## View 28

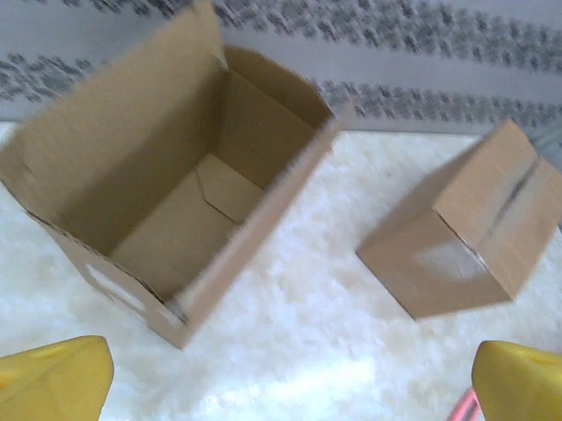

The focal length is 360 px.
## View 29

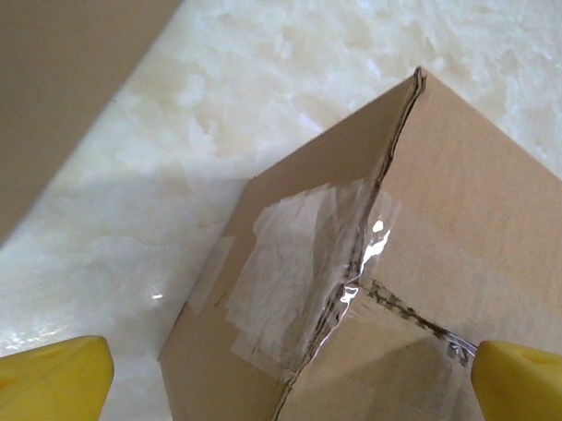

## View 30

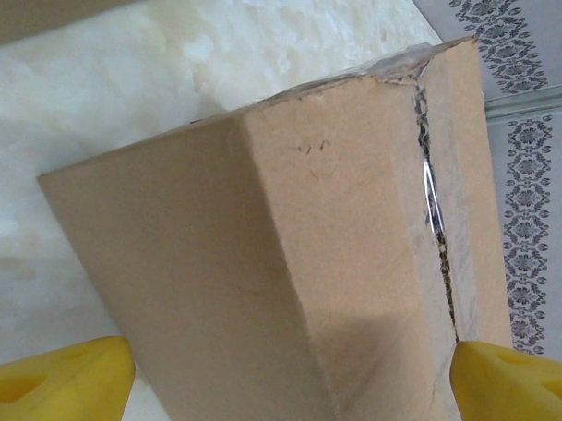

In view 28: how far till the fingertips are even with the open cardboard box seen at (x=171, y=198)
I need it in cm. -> 36.3cm
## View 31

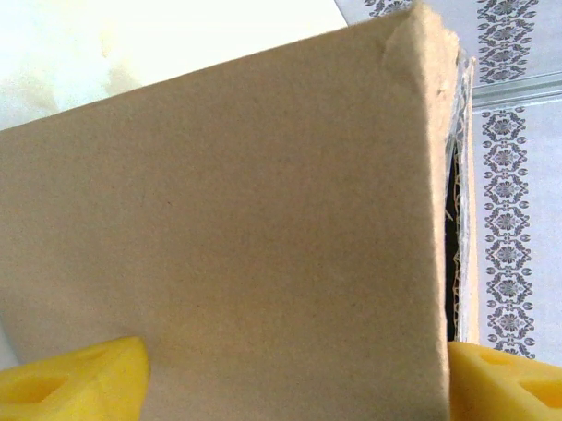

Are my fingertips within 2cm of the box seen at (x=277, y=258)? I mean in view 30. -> no
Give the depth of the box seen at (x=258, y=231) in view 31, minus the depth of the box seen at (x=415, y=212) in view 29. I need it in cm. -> -2.1cm
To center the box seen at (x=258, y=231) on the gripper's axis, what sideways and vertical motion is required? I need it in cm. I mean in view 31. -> left 0.7cm, up 3.8cm
